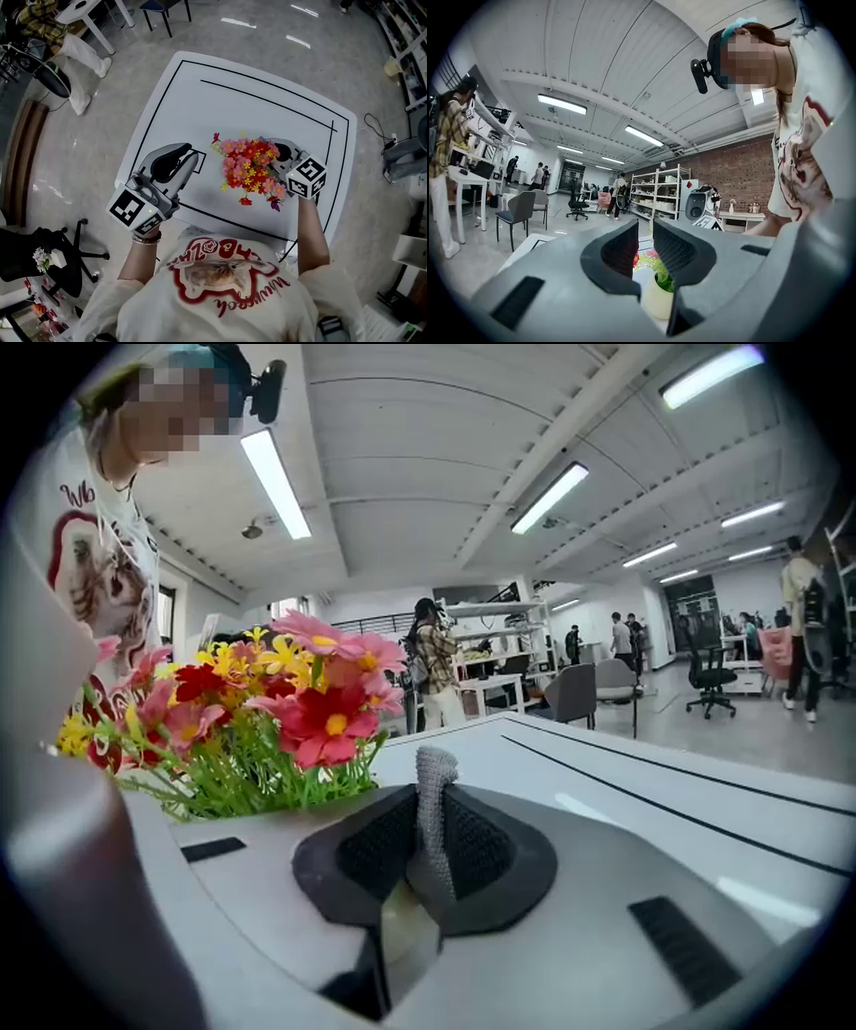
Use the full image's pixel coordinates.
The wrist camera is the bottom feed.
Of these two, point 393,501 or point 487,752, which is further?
point 393,501

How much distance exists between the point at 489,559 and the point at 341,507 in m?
2.839

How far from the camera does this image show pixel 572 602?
4515 millimetres

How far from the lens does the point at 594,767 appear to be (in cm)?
21.2

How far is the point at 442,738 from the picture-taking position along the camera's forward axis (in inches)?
17.92

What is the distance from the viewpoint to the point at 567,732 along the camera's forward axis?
33.3 centimetres

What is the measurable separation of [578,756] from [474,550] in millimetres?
3467

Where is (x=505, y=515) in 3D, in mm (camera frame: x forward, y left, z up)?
(2239, -1053, 2393)

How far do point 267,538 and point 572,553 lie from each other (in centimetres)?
495.8

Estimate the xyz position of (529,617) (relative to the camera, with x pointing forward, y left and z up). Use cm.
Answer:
(369.3, -195.3, 137.2)

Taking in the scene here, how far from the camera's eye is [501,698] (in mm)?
2544

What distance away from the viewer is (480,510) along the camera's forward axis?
2.164 meters

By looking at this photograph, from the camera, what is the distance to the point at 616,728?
6.943ft

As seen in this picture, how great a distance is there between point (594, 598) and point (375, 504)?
17.341ft

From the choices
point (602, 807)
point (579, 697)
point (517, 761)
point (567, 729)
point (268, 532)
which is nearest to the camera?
point (602, 807)

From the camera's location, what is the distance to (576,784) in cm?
19.3

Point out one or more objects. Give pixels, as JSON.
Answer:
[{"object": "grey cloth", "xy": [434, 771]}]

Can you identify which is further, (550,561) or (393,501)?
(550,561)
